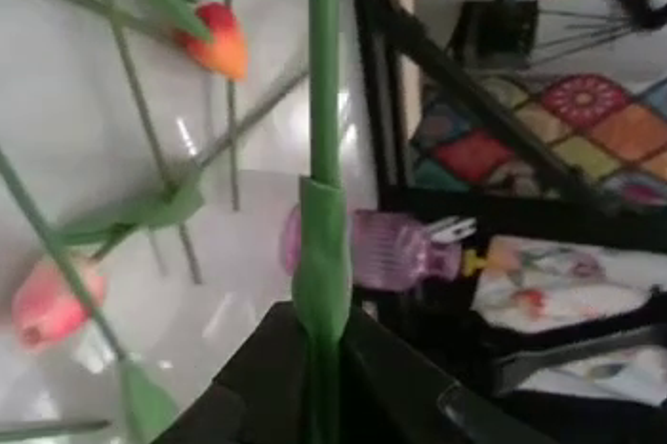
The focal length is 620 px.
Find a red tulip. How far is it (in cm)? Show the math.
Pixel: (220, 54)
Edges: (200, 62), (240, 23)
Size in the image = √((240 − 200)² + (62 − 23)²) = 56 px
Physical size ≈ 3.1 cm
Depth = focal length × physical size / size in the image = 620 × 3.1 / 56 = 34.3 cm
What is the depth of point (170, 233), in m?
0.357
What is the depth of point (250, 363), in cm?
8.0
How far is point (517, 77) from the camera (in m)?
3.505
